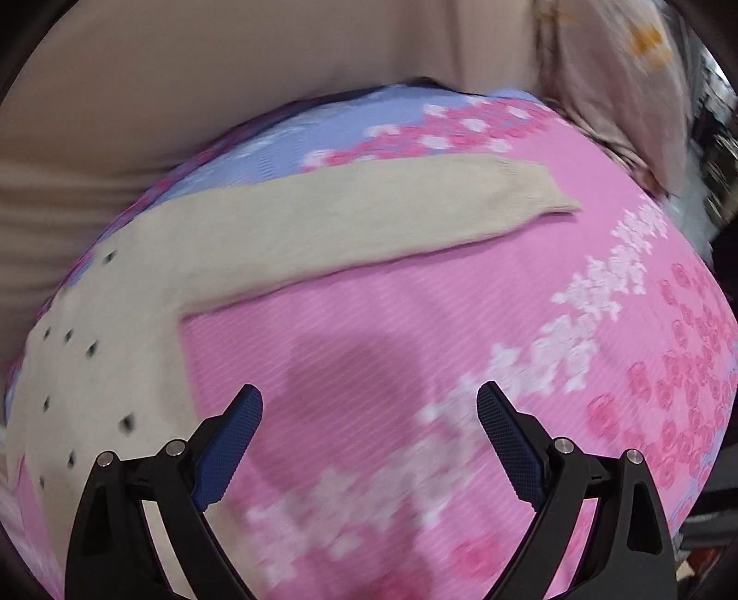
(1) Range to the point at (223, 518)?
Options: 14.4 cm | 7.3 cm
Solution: 14.4 cm
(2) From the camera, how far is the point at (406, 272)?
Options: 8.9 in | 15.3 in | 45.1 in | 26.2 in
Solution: 8.9 in
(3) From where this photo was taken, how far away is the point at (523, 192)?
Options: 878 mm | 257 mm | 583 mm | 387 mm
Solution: 257 mm
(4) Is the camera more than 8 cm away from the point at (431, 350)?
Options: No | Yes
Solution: Yes
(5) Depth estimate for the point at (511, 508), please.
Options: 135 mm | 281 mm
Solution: 135 mm
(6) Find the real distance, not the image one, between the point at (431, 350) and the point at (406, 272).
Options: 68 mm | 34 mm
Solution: 68 mm
